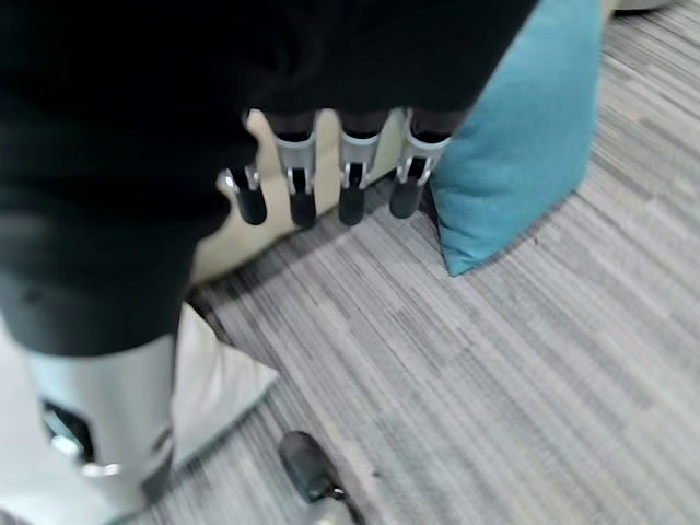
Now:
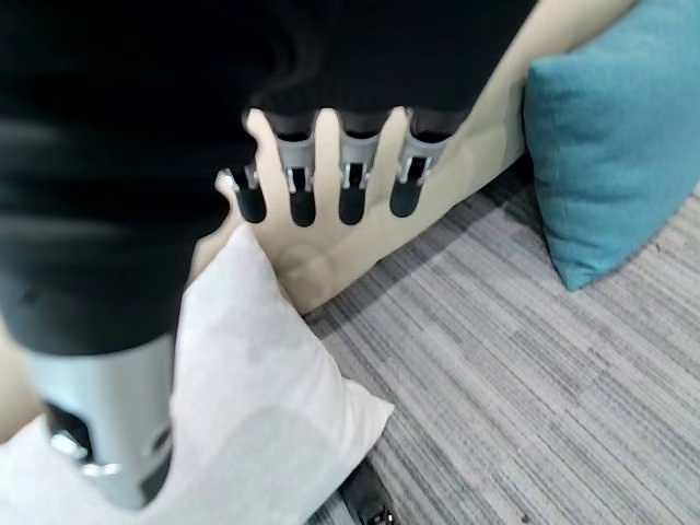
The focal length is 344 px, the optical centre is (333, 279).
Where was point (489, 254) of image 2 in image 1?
[388, 237]
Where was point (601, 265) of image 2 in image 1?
[476, 254]
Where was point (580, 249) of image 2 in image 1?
[460, 239]
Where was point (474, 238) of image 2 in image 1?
[377, 222]
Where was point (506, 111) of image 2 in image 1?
hidden
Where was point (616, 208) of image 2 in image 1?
[488, 202]
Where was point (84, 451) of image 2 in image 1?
on the gripper
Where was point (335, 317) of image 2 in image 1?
[236, 288]
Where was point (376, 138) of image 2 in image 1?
on the gripper
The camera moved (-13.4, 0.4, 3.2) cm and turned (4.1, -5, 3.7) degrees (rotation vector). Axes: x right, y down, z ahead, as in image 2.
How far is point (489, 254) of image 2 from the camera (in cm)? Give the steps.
Match in image 1: (388, 237)
Lens distortion: small
With the camera's turn undone = (388, 237) rotated by (-4.1, 5, -3.7) degrees = (417, 257)
Disparity in x = 417 - 489 = -72 px
Pixels from centre = 417 - 333 = 84 px
Depth = (focal length * move right - pixels from centre * move ahead) / disparity = (344 * (-13.4) - 84 * 3.2) / (-72) = (-4609.6 - 268.8) / (-72) = -4878.4 / (-72) = 67.8 cm
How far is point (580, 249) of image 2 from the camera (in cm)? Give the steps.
Match in image 1: (460, 239)
Lens distortion: small
With the camera's turn undone = (460, 239) rotated by (-4.1, 5, -3.7) degrees = (492, 253)
Disparity in x = 492 - 580 = -88 px
Pixels from centre = 492 - 333 = 159 px
Depth = (focal length * move right - pixels from centre * move ahead) / disparity = (344 * (-13.4) - 159 * 3.2) / (-88) = (-4609.6 - 508.8) / (-88) = -5118.4 / (-88) = 58.2 cm
